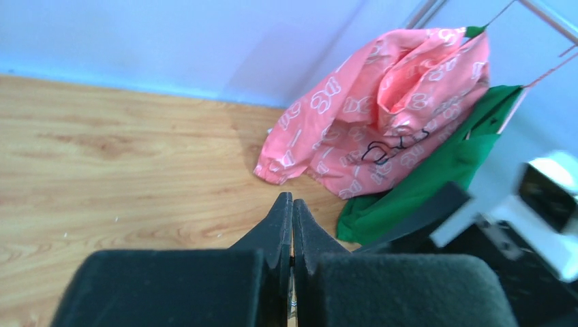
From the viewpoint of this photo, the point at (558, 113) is 61.2 centimeters away.
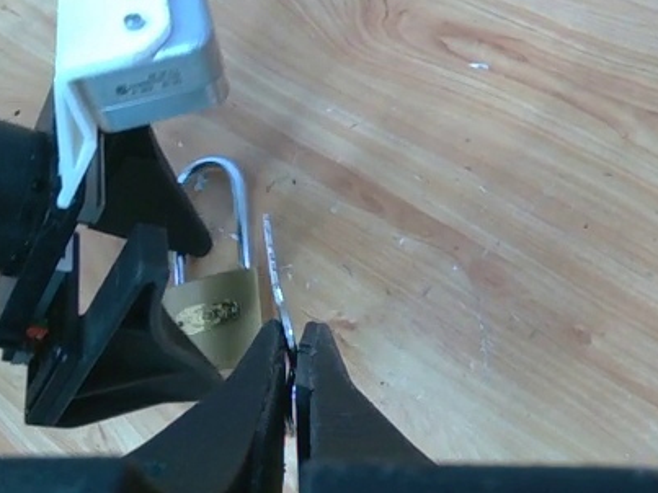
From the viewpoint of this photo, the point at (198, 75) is 20.9 centimeters away.
